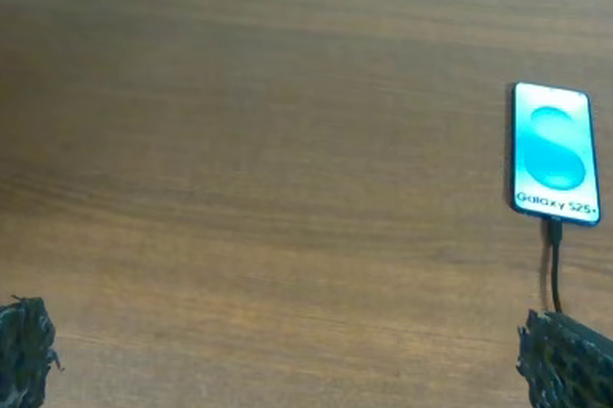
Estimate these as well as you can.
Is the phone less than 86 centimetres from the gripper's fingertips? True or false?
True
